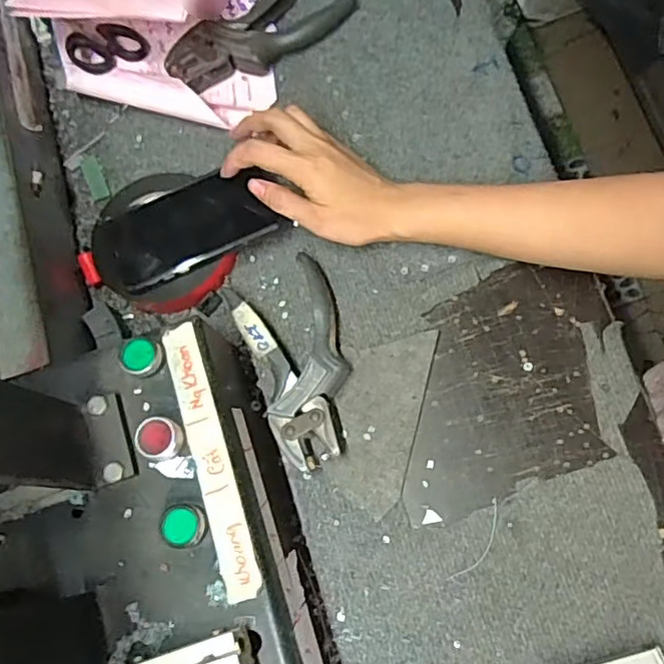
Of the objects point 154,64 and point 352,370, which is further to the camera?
point 154,64

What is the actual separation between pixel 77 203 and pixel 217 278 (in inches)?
6.39

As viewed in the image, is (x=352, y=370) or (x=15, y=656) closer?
(x=15, y=656)

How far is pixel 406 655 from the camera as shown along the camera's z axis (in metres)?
0.410

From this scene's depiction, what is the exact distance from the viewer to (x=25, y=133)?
0.539 metres

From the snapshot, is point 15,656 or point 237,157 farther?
point 237,157

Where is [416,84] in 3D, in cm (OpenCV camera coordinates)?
(7.8, -21.9, 55.6)

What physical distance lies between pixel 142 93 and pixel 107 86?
32 mm

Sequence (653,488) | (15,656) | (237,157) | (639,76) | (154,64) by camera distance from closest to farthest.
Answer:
(15,656) → (653,488) → (237,157) → (154,64) → (639,76)

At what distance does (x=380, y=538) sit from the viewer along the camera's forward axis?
43.9 cm

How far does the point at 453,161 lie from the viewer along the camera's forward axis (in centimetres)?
52.4

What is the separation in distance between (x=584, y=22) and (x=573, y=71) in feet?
0.387

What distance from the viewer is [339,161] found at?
18.79 inches

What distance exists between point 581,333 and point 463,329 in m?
0.094

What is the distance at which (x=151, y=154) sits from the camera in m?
0.581

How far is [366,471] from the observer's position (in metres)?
0.455

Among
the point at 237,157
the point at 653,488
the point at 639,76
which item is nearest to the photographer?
the point at 653,488

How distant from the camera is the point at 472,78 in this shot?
1.795 ft

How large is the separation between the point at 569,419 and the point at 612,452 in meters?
0.040

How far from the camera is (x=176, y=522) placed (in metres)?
0.379

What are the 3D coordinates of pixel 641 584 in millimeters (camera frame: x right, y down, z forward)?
(226, 183, 395)

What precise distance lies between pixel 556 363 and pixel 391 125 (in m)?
0.257

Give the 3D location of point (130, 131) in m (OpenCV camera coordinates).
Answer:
(-0.182, -0.181, 0.592)
